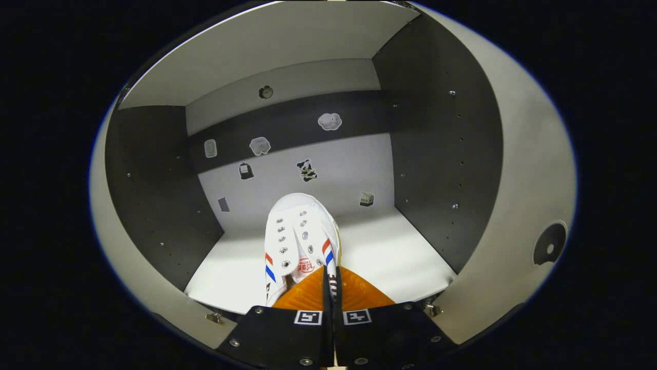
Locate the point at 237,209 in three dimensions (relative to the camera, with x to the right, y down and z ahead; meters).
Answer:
(-0.244, 0.061, 0.383)

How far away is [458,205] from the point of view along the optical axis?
0.157 meters

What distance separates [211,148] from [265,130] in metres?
0.155

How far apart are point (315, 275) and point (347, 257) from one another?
0.579 ft

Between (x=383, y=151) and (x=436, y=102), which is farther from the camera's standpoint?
(x=383, y=151)

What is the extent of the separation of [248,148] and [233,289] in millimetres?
338

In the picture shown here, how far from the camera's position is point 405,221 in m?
0.334

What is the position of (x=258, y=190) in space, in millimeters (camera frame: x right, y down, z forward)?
(-169, 3, 369)

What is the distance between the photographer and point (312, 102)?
0.304 meters

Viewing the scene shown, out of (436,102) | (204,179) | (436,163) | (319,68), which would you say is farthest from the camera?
(204,179)

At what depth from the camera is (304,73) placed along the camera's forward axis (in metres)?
0.276

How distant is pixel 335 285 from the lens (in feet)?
0.326

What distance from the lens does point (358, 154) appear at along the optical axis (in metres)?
0.352

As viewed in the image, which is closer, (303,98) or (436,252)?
(436,252)

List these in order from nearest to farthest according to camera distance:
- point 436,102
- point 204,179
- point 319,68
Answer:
point 436,102 → point 319,68 → point 204,179

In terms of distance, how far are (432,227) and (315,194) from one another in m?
0.263

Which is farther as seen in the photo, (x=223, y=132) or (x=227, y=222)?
(x=227, y=222)

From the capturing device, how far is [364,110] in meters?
0.314

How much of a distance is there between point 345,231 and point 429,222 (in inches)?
7.10

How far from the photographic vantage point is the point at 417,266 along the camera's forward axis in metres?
0.210

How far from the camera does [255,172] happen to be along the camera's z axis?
352 mm

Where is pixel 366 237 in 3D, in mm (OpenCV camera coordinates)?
(75, 112, 315)

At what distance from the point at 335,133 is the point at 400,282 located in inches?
13.35
